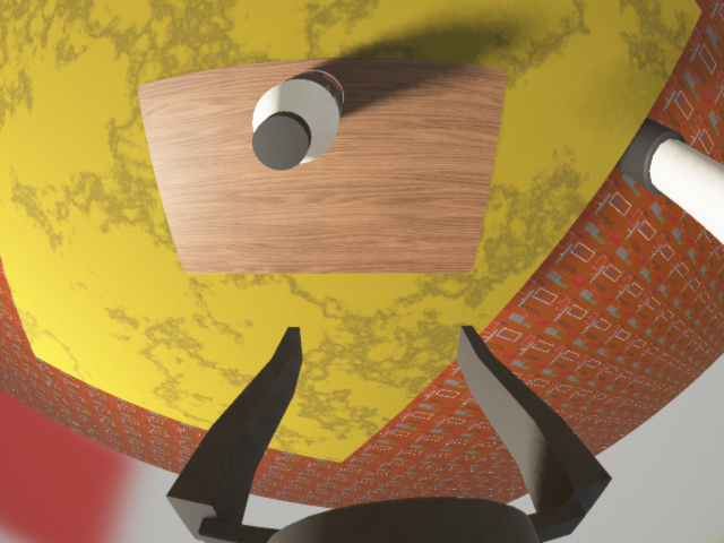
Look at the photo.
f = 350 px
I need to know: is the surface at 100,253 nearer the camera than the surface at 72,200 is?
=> No
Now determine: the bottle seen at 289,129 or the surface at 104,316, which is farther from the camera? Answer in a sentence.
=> Of the bottle seen at 289,129 and the surface at 104,316, the more distant from the viewpoint is the surface at 104,316.
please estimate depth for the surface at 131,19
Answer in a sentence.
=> From where the picture was taken, the surface at 131,19 is about 8.7in away.
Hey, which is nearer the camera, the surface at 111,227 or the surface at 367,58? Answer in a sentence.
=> Of the two, the surface at 111,227 and the surface at 367,58, the one nearest the camera is the surface at 367,58.
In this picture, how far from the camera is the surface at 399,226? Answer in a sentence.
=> The depth of the surface at 399,226 is 14.8in.
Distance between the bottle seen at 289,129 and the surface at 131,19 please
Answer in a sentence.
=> As the crow flies, the bottle seen at 289,129 to the surface at 131,19 is 10.5in.
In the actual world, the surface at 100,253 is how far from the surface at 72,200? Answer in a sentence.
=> The distance separating the surface at 100,253 and the surface at 72,200 is roughly 3.4in.
